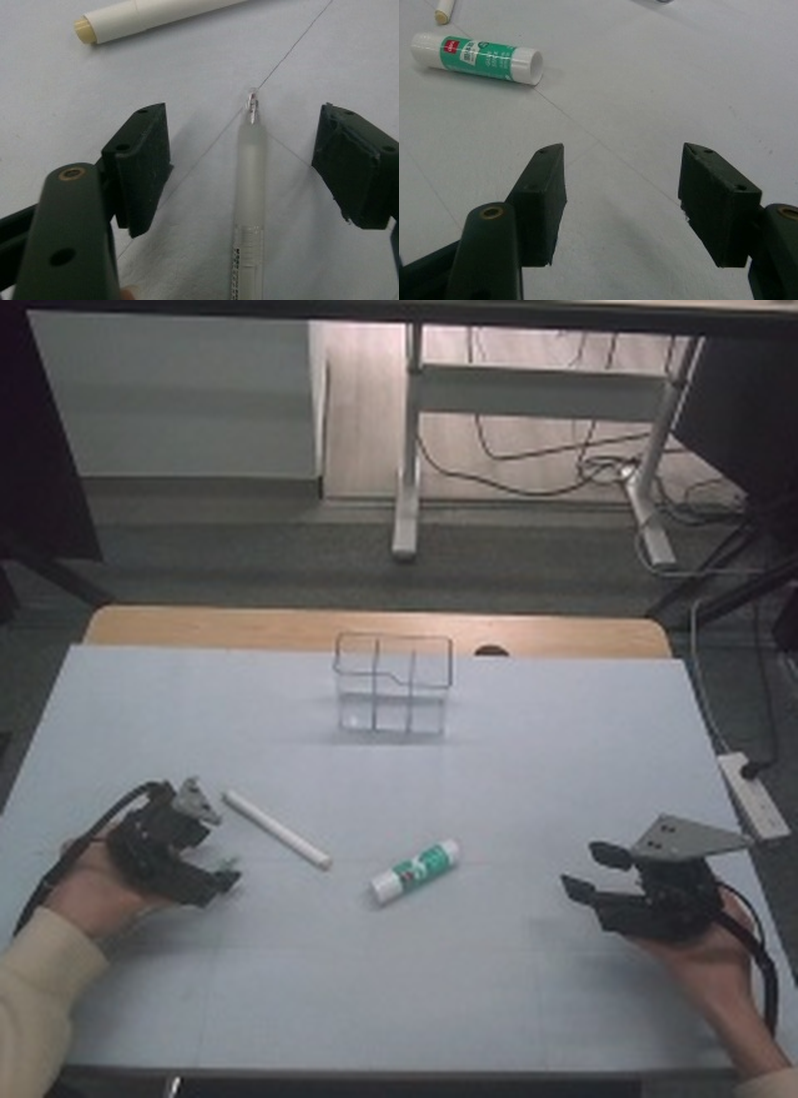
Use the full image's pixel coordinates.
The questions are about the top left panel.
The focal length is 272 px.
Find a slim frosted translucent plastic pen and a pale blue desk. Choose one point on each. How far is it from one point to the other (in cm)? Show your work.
Slim frosted translucent plastic pen: pixel (247, 206), depth ≈ 10.9 cm
Pale blue desk: pixel (396, 56), depth ≈ 11.7 cm
Gap in the image plane ≈ 9.1 cm
Depth gap = 11.7 − 10.9 = 0.8 cm
Total distance = √(gap in the image plane² + depth gap²) = √(9.1² + 0.8²) = 9.1 cm
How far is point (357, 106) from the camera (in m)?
0.114
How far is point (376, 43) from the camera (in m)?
0.118
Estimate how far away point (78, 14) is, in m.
0.127
